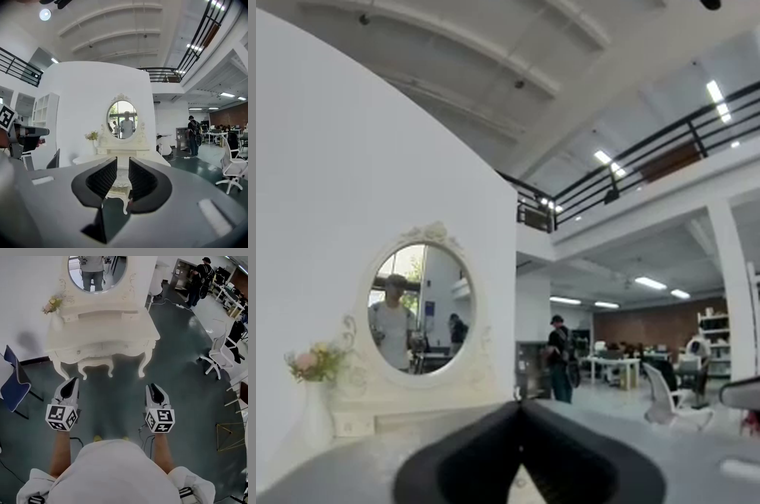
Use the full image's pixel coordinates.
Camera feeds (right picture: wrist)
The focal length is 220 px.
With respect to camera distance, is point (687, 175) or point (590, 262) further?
point (590, 262)

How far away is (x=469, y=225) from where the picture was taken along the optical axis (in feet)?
3.696

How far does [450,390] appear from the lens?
81.6 centimetres

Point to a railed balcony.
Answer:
(740, 96)

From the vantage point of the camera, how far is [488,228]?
1200 millimetres

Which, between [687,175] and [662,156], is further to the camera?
[662,156]

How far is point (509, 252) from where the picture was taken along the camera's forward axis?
1.253 metres

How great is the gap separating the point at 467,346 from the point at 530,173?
14.784ft

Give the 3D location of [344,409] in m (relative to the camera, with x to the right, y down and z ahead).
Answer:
(-0.552, 0.496, 0.523)

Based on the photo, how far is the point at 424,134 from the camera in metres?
1.141

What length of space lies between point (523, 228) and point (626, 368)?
435.7 cm

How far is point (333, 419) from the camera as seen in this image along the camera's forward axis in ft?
1.529

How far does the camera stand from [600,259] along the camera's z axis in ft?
13.208

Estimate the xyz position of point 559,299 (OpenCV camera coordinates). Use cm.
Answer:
(117.9, 105.6, 489.9)

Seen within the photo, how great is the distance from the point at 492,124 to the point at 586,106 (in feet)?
6.515

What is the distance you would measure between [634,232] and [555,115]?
10.265ft

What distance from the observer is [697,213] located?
2.003 meters

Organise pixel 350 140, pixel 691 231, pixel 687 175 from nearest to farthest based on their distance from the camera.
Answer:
pixel 350 140
pixel 687 175
pixel 691 231
